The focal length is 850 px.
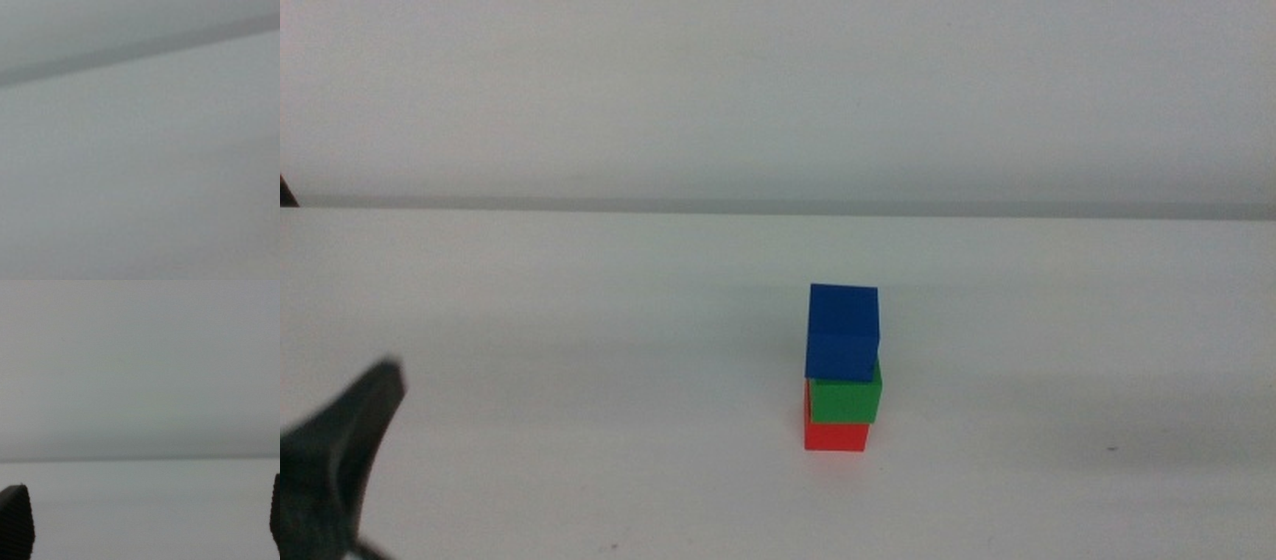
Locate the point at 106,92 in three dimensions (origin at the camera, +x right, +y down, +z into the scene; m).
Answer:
(-0.023, -0.032, 0.592)

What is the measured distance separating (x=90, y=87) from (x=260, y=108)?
11.5 centimetres

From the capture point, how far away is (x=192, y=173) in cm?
52.4

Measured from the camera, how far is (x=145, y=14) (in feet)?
2.221

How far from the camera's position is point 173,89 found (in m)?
0.599

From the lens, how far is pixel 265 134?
559 mm

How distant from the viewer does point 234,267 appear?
462mm

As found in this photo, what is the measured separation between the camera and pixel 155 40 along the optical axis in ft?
2.279

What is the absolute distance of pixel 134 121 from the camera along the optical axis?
0.567m

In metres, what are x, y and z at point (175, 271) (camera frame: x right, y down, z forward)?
(0.018, 0.068, 0.459)

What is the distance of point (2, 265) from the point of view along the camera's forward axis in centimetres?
45.8

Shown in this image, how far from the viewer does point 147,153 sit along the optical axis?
54.0cm

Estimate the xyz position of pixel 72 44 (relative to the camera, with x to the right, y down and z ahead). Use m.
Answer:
(-0.053, -0.076, 0.670)
